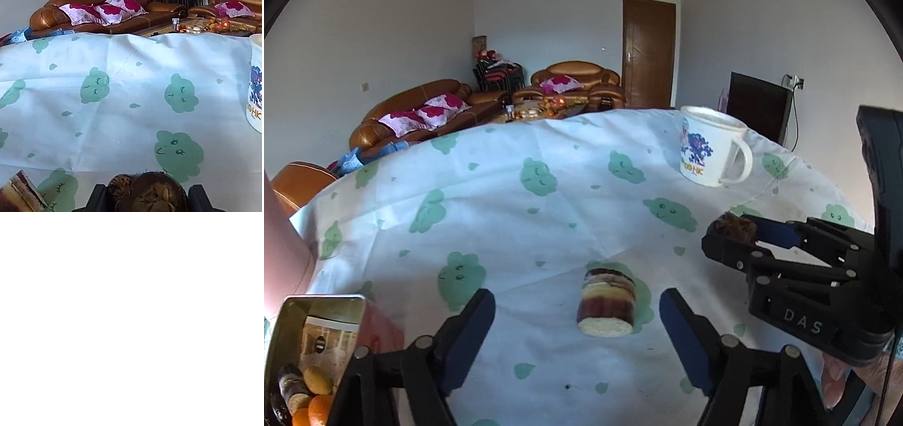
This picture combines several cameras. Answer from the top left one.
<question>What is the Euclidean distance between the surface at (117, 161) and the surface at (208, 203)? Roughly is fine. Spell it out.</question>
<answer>twelve centimetres</answer>
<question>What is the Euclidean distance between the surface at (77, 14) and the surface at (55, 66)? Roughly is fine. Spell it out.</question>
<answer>two hundred sixteen centimetres</answer>
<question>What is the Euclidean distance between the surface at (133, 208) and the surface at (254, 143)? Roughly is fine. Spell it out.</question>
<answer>seventeen centimetres</answer>
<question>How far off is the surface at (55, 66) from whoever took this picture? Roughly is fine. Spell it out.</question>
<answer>thirty-five centimetres</answer>
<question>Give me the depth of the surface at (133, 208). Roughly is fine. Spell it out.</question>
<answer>ten centimetres</answer>
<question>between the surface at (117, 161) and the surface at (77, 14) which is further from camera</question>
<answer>the surface at (77, 14)</answer>
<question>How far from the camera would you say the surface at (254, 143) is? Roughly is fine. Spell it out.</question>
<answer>twenty-one centimetres</answer>
